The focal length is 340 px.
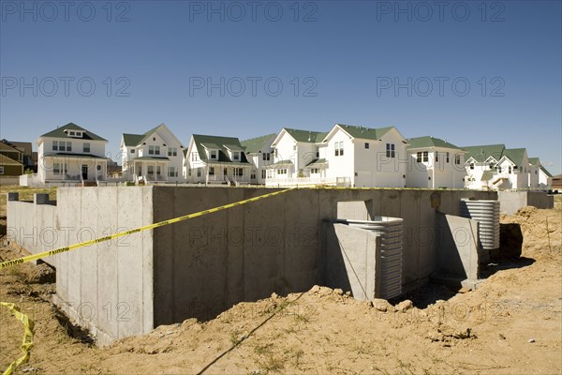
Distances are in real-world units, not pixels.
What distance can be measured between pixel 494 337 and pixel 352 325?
348cm

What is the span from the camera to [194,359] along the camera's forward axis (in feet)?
17.9

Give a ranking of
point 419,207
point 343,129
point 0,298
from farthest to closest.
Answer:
point 343,129, point 419,207, point 0,298

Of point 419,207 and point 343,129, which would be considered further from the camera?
point 343,129

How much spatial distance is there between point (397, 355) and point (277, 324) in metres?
2.24

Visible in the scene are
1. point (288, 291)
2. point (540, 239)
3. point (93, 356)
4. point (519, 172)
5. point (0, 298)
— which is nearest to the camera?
point (93, 356)

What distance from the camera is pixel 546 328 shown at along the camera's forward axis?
28.3 ft

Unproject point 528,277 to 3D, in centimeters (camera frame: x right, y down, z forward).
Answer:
(1012, 369, 1402)

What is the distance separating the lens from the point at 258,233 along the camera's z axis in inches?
330

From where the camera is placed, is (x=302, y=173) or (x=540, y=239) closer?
(x=540, y=239)

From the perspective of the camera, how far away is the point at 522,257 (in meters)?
20.0

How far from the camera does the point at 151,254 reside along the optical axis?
677 centimetres

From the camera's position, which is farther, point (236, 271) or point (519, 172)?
point (519, 172)

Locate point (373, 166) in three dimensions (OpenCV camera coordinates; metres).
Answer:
(9.78, -2.23, 36.41)

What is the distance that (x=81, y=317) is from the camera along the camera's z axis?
380 inches

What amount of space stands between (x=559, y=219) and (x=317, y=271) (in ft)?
60.6

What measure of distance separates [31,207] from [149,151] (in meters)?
27.8

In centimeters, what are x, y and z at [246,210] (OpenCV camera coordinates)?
(-81, 54, 815)

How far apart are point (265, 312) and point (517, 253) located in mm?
19822

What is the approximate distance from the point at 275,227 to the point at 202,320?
2.77m

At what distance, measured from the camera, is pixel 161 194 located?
7.00 metres

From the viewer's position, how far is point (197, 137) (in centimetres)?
4566

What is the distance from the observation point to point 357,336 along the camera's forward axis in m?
6.44
